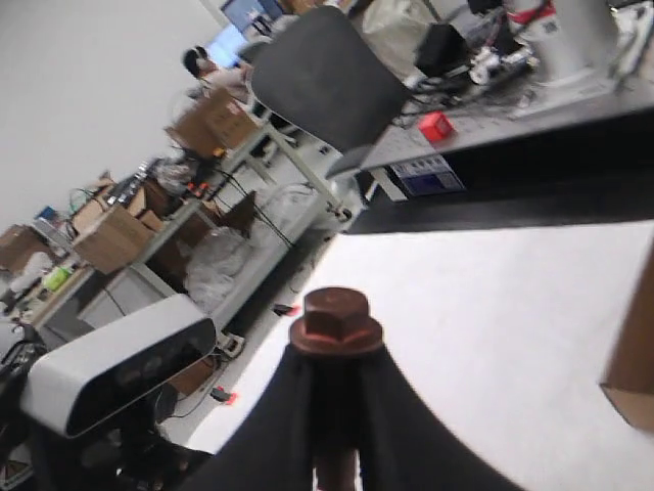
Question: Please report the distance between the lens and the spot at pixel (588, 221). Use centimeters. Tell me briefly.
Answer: Its depth is about 37.3 centimetres.

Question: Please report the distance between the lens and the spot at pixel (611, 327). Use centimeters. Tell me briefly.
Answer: Its depth is about 31.8 centimetres.

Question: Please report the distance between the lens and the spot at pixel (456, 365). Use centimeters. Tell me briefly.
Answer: Its depth is about 36.3 centimetres.

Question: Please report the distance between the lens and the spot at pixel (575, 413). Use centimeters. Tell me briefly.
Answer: Its depth is about 30.2 centimetres.

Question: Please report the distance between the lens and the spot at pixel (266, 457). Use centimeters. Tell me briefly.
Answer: Its depth is about 7.3 centimetres.

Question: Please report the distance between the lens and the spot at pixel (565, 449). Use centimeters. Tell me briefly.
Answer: Its depth is about 29.4 centimetres.

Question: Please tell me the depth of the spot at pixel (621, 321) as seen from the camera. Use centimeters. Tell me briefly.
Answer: The depth is 31.5 centimetres.

